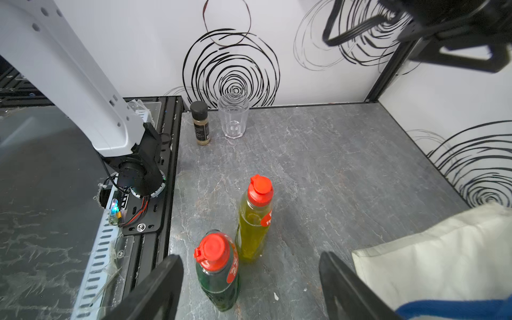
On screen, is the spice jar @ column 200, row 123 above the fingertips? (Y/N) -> Y
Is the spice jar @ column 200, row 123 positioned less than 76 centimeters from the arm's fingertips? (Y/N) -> Y
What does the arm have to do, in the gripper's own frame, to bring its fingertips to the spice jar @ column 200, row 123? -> left: 12.5 centimeters, down: 3.4 centimeters and forward: 36.1 centimeters
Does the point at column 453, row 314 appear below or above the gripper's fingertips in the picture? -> below
